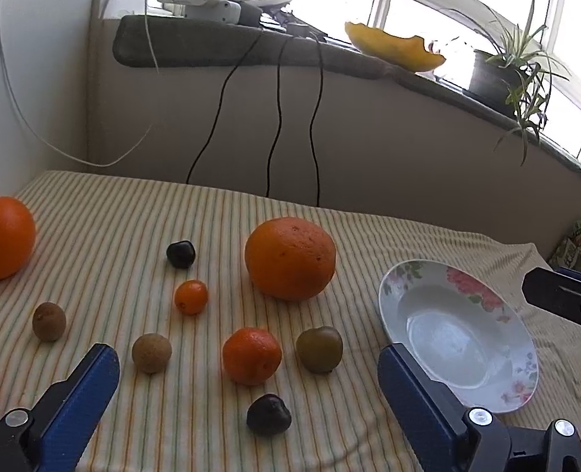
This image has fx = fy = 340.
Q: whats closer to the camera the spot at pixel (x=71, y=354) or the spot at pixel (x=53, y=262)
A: the spot at pixel (x=71, y=354)
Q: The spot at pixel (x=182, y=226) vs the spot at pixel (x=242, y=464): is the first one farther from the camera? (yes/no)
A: yes
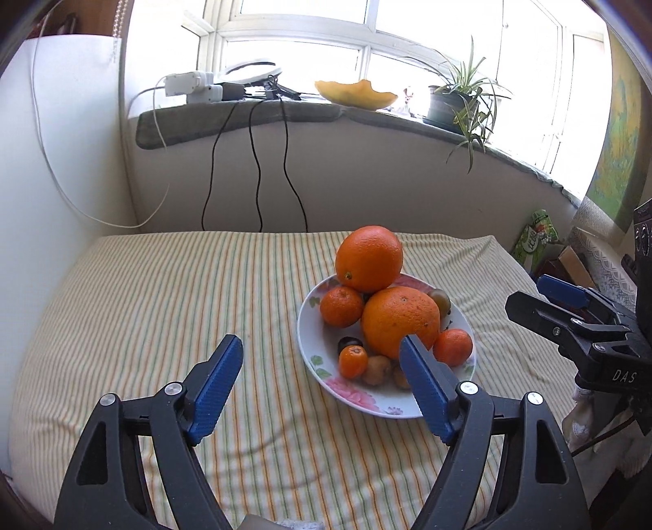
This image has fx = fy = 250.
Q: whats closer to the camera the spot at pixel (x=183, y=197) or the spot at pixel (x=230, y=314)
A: the spot at pixel (x=230, y=314)
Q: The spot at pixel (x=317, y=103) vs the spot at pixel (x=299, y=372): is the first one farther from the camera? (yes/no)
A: yes
